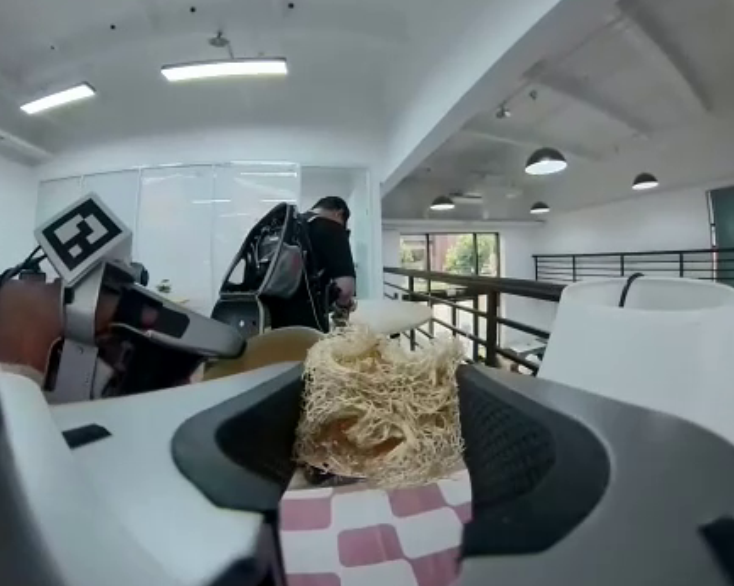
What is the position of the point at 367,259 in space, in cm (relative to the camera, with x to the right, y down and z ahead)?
(-0.4, -43.2, 335.8)

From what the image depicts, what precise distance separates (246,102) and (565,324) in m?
4.04

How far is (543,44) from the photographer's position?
687 mm

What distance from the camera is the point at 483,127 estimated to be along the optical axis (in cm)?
377.9

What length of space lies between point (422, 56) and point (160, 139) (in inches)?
138.56

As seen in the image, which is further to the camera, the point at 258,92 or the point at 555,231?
the point at 555,231

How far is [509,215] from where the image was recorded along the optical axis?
18.932ft

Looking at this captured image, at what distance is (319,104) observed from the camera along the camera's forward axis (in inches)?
114.32

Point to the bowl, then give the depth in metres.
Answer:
[258,351], 0.219 metres

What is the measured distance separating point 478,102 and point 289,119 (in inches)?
104.28

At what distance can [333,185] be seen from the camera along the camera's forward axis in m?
3.23

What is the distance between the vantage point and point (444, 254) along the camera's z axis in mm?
7000

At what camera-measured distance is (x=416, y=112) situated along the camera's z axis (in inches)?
77.93

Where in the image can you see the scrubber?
(377, 409)

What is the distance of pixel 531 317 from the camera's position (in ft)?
20.67

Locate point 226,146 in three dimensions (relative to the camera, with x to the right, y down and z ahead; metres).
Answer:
(-1.907, -1.850, 2.822)

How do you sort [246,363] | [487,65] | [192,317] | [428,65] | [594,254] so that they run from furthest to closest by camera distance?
[594,254] → [428,65] → [487,65] → [246,363] → [192,317]

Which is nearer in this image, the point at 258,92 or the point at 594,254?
the point at 258,92

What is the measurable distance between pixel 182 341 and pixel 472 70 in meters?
1.80
